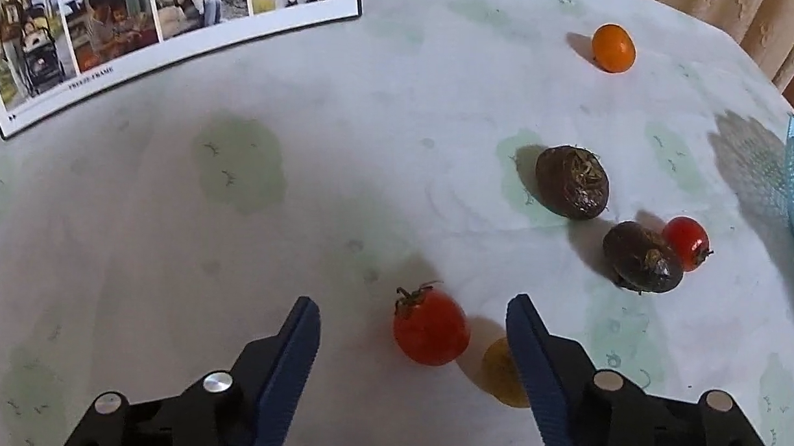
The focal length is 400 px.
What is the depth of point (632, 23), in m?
0.361
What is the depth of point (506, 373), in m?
0.124
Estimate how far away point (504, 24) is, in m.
0.299
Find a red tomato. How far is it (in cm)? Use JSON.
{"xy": [429, 327], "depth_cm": 12.8}
